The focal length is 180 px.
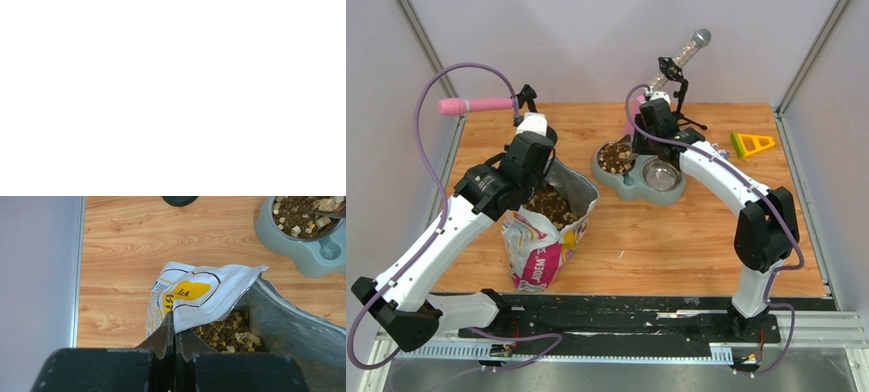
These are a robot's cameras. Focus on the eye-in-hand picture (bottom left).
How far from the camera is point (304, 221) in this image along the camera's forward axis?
1.135 feet

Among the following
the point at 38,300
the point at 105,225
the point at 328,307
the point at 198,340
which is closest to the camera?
the point at 198,340

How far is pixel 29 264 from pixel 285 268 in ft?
1.94

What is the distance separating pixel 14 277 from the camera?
15.18 inches

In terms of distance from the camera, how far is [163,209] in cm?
45.5

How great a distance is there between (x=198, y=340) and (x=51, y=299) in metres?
0.51

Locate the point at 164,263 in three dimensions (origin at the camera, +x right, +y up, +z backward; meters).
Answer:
(-0.030, 0.082, -0.445)

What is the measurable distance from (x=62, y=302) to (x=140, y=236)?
28.6 centimetres

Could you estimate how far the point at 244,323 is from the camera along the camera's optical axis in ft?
0.89

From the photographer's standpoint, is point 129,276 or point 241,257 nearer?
point 241,257

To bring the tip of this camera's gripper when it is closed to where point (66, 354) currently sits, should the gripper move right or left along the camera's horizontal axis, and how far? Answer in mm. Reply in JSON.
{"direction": "left", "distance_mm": 20}

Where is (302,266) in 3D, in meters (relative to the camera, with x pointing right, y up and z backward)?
(0.262, 0.061, -0.362)

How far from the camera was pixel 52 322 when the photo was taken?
1.548 feet

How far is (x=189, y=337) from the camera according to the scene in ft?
0.32

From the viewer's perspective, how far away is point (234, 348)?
285 mm

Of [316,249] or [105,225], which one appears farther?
[105,225]

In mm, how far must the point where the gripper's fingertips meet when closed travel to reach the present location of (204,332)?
147

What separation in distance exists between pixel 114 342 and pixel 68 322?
0.15 meters

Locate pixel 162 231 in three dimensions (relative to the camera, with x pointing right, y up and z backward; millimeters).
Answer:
(-35, 164, -451)

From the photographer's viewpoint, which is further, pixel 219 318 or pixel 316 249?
pixel 316 249

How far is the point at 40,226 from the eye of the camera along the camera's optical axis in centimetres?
43.8

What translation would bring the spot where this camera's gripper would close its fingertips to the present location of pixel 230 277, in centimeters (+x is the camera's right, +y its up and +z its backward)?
(4.1, 3.0, 2.2)

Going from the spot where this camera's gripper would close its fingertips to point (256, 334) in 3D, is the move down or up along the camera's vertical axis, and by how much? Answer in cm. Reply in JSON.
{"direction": "down", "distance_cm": 4.0}

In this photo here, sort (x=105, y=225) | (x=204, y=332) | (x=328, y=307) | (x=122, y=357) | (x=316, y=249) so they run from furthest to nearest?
(x=105, y=225)
(x=328, y=307)
(x=316, y=249)
(x=204, y=332)
(x=122, y=357)

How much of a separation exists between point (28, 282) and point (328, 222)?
65.6 centimetres

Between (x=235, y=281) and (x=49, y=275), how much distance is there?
1.675 ft

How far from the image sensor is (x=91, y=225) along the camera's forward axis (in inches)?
19.63
